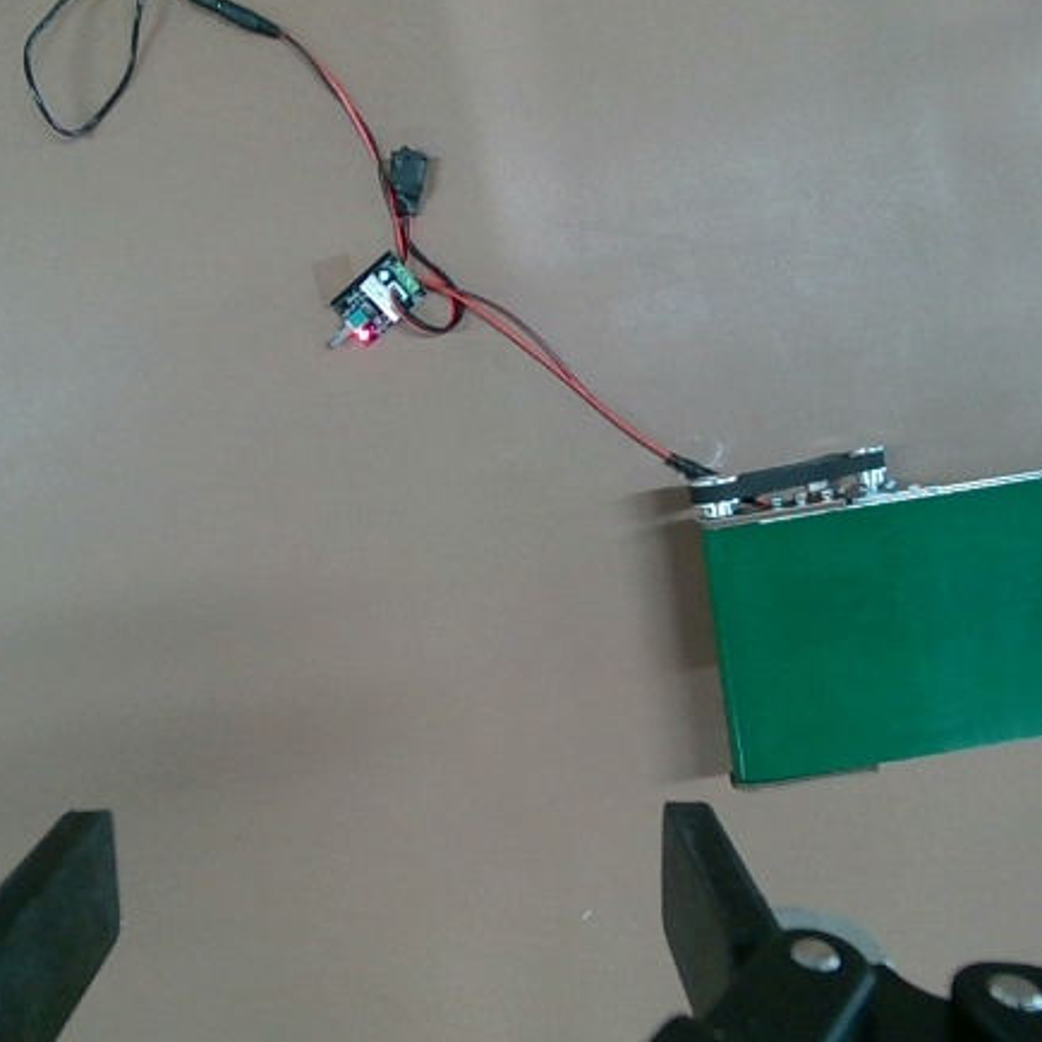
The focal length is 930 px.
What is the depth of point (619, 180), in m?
0.565
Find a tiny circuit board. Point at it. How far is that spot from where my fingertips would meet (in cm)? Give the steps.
Where the fingertips would meet: at (394, 828), depth ~ 16.4 cm
Tiny circuit board: at (384, 288), depth ~ 56.0 cm
Ahead = object depth - fingertip depth = 56.0 - 16.4 = 39.6 cm
Right of the fingertips ~ -3.1 cm
Down from the fingertips ~ -17.6 cm
Straight-line distance = sqrt(ahead**2 + right**2 + down**2) = sqrt(39.6**2 + (-3.1)**2 + (-17.6)**2) = 43.4 cm
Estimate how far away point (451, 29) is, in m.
0.556
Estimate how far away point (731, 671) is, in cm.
52.2
